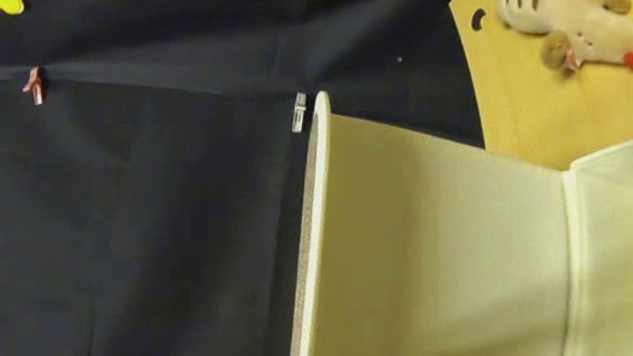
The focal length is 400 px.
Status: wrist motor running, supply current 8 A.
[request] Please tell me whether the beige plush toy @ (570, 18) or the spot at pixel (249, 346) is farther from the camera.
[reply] The spot at pixel (249, 346), by depth.
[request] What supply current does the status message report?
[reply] The status message reports a supply current of 8 A.
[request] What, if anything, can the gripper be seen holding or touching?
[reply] Nothing that can be seen
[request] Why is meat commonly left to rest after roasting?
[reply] Resting allows the juices to redistribute, so that the meat stays moist when it is carved.
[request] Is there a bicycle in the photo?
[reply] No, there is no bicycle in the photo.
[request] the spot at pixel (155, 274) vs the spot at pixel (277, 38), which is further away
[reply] The more distant is the spot at pixel (277, 38).
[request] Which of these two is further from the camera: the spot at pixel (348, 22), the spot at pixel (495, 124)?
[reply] The spot at pixel (348, 22), I'd say.
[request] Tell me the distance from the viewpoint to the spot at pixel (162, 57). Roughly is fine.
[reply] 36 inches.
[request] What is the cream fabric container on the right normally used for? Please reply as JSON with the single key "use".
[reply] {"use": "storing household items"}
